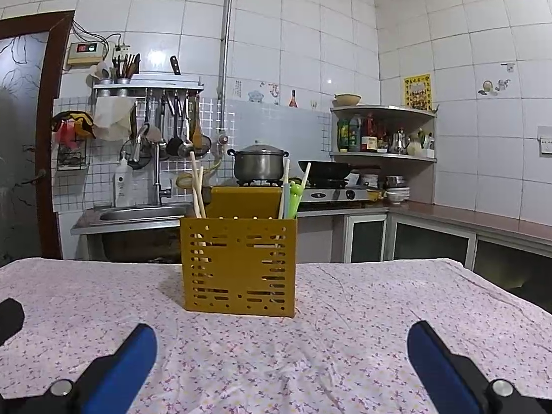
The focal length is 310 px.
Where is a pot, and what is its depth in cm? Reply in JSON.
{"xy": [258, 162], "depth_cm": 137.1}
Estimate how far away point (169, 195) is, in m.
1.408
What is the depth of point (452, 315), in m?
0.365
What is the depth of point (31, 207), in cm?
118.2
